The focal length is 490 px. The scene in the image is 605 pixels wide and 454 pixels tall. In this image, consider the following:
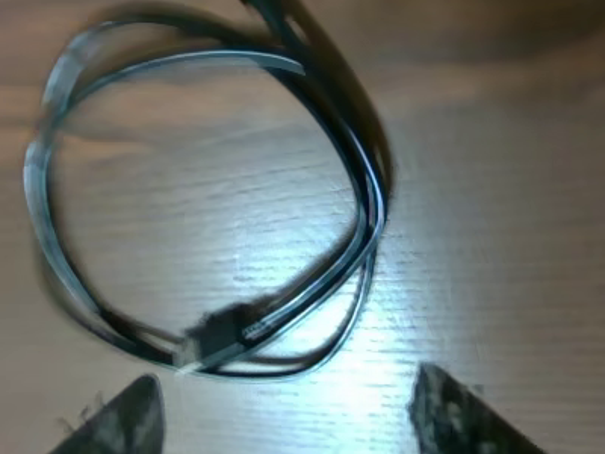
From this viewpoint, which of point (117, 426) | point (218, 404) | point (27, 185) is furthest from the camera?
point (218, 404)

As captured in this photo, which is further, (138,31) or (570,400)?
(570,400)

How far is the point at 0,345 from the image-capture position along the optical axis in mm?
235

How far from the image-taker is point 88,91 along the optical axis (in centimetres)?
17.5

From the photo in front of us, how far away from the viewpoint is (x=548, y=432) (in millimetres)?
195

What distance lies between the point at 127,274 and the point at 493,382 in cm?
15.3

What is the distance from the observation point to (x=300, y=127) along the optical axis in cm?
16.6

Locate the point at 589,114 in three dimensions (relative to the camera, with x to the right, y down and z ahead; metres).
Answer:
(0.084, -0.033, 0.149)

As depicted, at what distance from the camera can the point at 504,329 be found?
7.12 inches

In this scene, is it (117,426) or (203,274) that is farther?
(203,274)

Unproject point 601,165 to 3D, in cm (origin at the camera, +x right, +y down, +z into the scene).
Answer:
(9.1, -1.9, 15.4)

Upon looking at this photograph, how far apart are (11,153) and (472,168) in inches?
6.87

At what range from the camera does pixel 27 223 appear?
0.203 m

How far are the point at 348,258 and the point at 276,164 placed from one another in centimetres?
4.2

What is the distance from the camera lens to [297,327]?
0.196 meters

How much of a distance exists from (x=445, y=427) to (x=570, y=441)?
0.149m

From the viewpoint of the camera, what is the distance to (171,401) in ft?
0.744

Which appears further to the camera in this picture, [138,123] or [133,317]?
[133,317]

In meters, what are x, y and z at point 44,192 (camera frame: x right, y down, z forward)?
(-0.105, -0.014, 0.194)

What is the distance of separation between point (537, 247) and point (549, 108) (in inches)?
1.79

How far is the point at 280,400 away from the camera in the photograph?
0.214m

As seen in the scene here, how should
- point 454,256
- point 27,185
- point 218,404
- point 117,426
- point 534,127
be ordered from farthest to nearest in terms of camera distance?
1. point 218,404
2. point 27,185
3. point 454,256
4. point 534,127
5. point 117,426

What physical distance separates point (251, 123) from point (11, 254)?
0.129 m
